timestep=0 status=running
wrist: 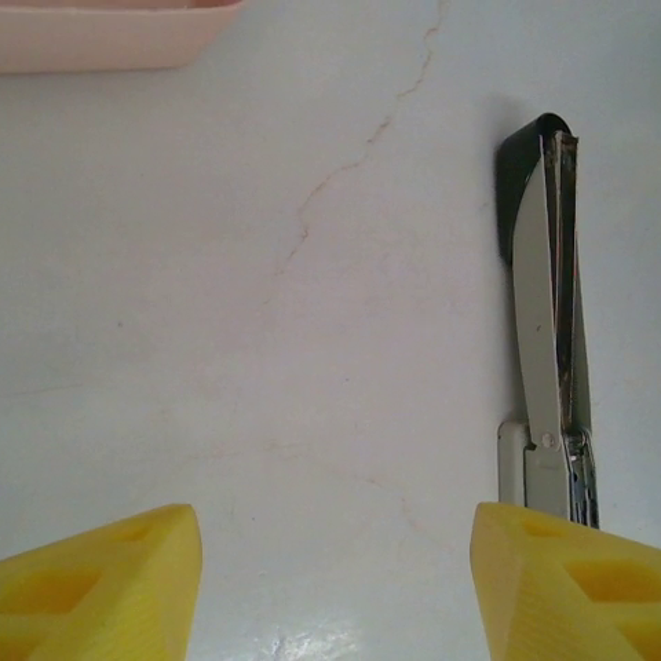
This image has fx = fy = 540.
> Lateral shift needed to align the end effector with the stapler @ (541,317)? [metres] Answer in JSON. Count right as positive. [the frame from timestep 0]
{"right_m": 0.089}
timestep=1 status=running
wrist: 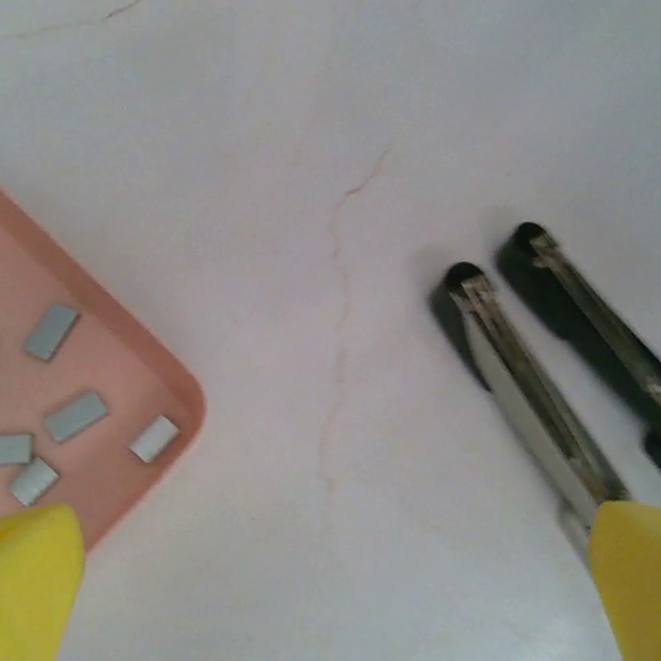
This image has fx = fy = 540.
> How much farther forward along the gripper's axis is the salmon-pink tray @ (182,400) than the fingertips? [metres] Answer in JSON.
{"result_m": 0.145}
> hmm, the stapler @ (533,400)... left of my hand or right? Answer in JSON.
{"result": "right"}
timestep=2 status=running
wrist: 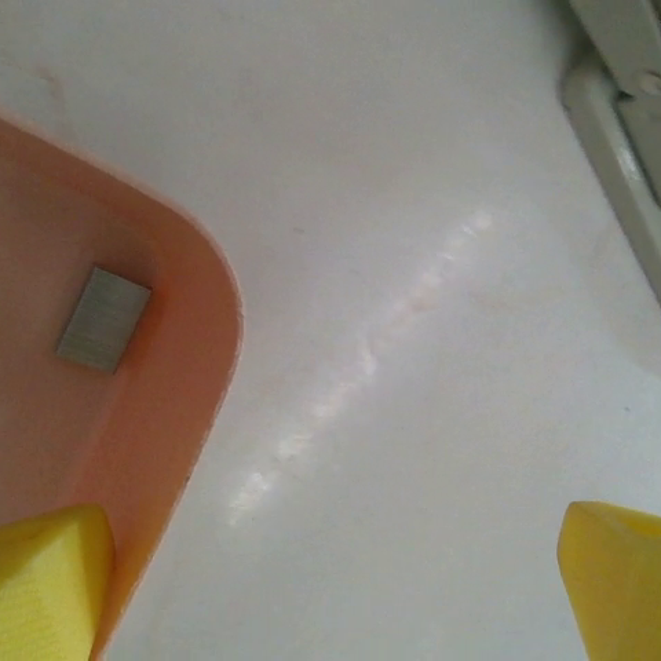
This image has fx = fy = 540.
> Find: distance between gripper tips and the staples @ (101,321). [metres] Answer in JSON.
{"result_m": 0.064}
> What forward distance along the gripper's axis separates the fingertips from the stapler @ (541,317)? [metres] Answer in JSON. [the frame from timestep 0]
{"result_m": 0.141}
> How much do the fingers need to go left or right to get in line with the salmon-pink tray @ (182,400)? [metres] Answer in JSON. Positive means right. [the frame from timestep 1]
{"right_m": -0.071}
